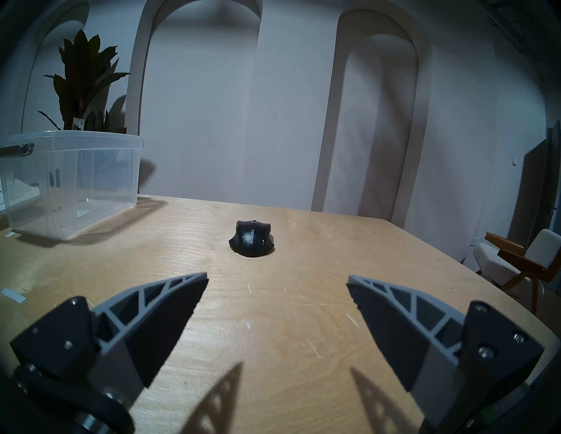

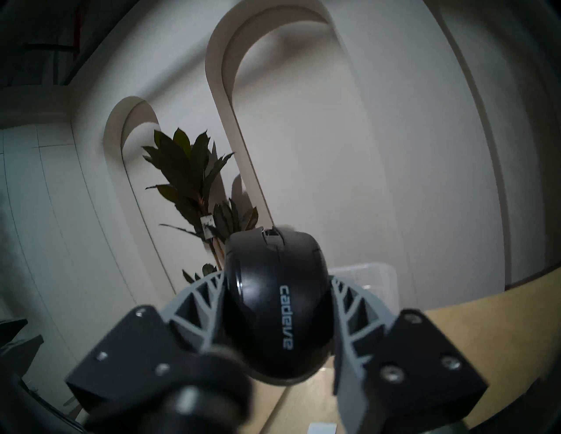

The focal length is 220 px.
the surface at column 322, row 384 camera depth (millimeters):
286
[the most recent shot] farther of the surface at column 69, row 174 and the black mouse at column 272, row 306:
surface at column 69, row 174
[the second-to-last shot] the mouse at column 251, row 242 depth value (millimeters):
327
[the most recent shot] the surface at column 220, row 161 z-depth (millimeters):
1160
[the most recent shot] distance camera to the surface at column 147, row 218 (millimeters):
1973
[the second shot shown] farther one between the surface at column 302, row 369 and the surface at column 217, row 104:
surface at column 217, row 104
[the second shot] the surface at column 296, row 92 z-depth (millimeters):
1269
